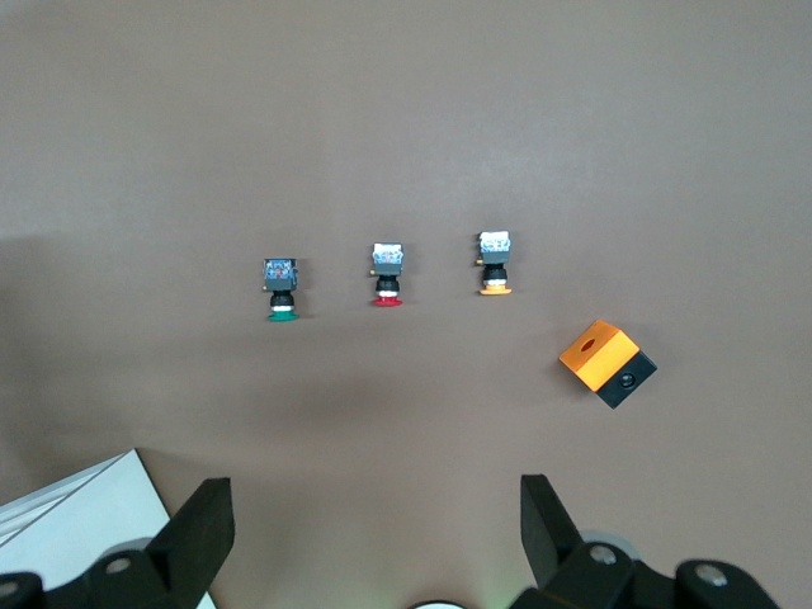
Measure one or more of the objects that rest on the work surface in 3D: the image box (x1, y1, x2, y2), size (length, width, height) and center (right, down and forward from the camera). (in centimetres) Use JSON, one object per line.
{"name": "orange and black block", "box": [560, 320, 657, 409], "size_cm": [7.4, 7.3, 7.7], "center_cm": [24.2, 6.7, 60.1]}
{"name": "small toy figure", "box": [477, 231, 511, 296], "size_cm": [7.5, 3.7, 2.9], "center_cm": [10.8, -5.2, 61.3]}
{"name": "small toy figure", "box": [263, 259, 298, 322], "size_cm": [7.6, 3.9, 2.9], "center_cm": [-15.6, -1.7, 62.6]}

